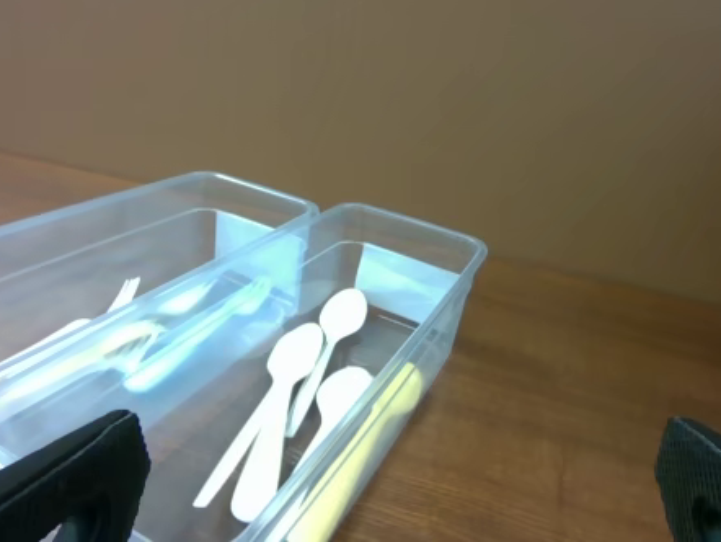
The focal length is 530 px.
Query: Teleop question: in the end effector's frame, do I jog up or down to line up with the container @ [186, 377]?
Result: The gripper should go down.
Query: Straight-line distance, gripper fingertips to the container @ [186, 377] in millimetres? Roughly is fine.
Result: My estimate: 304 millimetres.
